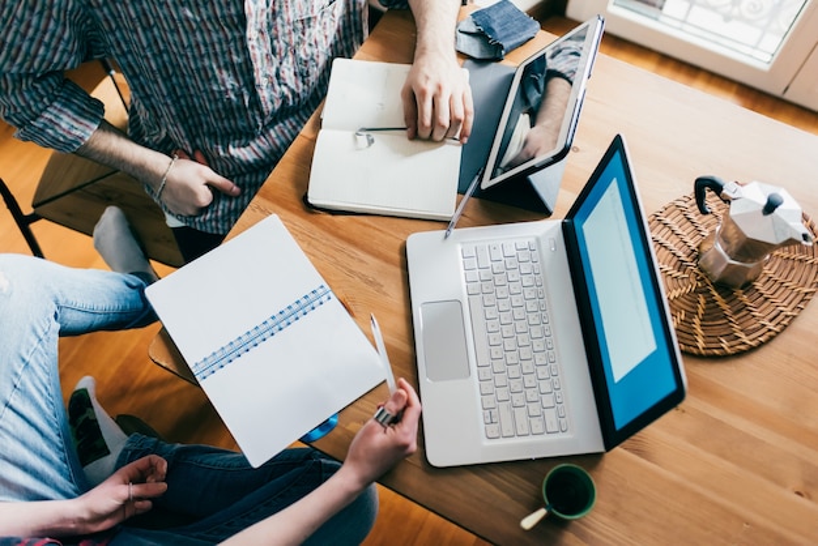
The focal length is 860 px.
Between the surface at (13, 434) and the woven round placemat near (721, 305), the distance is 0.951 m.
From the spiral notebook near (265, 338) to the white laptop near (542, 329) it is 0.351 m.
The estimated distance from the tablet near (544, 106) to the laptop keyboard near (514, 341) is 0.310 m.
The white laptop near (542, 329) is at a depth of 1.099 m.
